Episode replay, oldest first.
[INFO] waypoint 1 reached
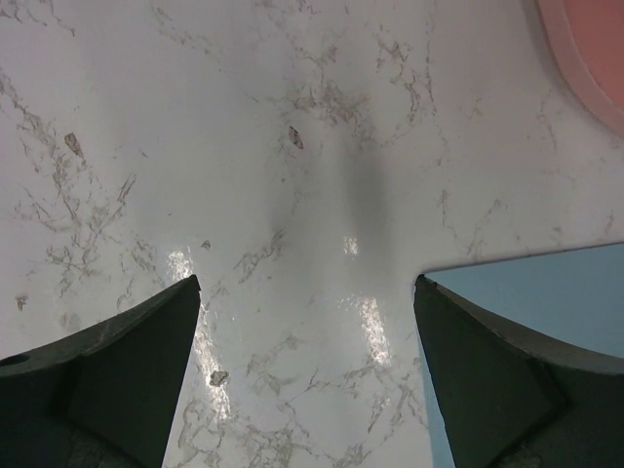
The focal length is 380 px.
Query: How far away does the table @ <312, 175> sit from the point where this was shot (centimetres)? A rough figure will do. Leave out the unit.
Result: 22
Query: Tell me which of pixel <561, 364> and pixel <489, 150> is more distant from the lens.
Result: pixel <489, 150>
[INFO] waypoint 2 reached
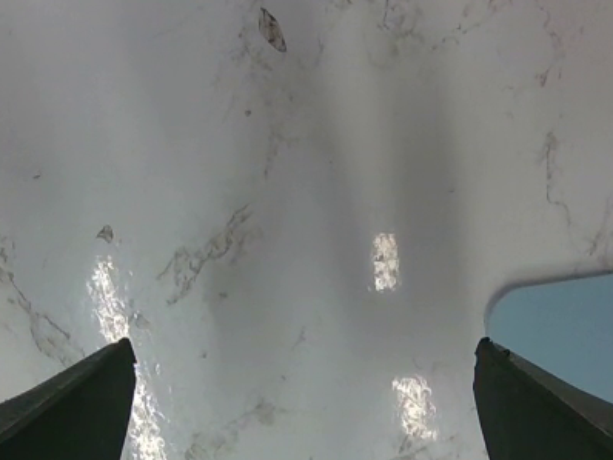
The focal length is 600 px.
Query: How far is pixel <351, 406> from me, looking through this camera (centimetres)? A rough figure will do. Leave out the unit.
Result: 19
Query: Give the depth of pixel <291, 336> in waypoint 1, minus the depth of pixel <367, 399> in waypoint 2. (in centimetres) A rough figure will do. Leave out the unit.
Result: 3
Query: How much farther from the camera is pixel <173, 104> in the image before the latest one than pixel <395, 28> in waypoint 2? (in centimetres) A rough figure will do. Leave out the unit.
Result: 3
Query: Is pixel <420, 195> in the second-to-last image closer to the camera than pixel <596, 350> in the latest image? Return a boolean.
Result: false
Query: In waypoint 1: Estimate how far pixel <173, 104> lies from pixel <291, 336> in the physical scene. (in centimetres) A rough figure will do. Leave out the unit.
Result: 15
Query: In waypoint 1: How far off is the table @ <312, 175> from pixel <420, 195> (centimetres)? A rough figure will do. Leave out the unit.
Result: 6
